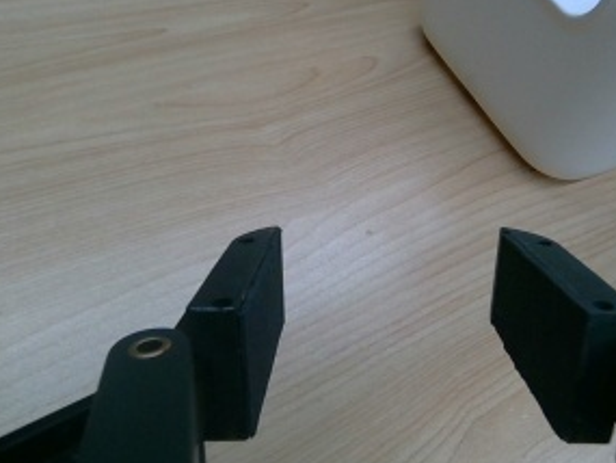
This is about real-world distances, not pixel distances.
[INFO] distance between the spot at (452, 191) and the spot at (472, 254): 0.040 metres
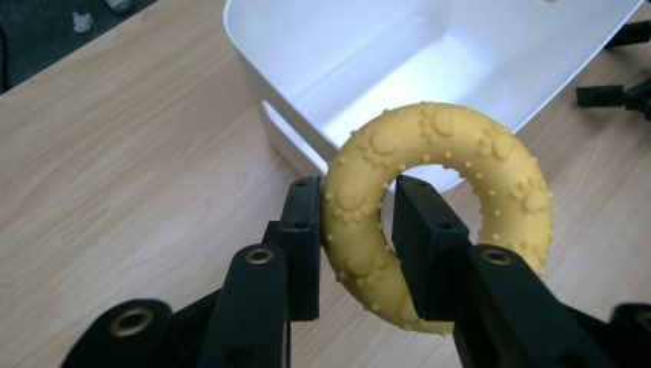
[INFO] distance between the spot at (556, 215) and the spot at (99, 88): 0.487 metres
